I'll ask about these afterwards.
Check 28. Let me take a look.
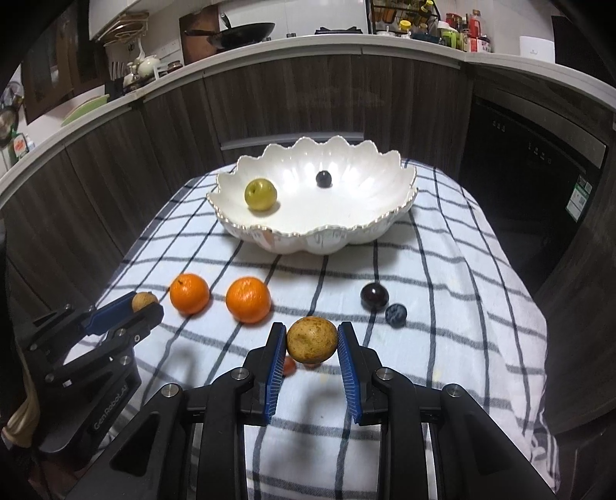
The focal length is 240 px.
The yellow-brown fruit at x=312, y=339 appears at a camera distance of 0.107 m.
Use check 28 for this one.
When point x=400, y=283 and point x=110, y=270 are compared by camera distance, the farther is point x=110, y=270.
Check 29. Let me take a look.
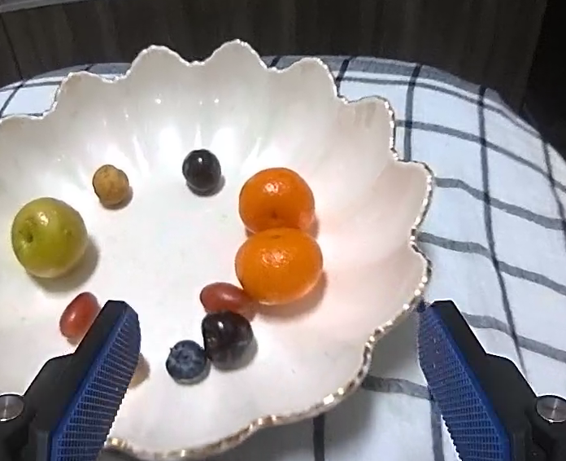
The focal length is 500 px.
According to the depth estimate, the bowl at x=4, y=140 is 0.301 m from the camera.
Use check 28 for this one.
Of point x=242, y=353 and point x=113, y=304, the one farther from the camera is point x=242, y=353.
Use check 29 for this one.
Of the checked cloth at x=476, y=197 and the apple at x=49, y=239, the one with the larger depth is the checked cloth.
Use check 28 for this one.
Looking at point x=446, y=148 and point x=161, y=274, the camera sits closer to point x=161, y=274.
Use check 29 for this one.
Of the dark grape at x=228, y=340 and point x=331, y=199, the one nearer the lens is the dark grape at x=228, y=340.
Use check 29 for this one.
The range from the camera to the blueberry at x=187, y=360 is 0.248 m.
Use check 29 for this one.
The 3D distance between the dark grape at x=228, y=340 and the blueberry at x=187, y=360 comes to 0.024 m.
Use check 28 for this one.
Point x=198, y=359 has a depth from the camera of 0.199 m.
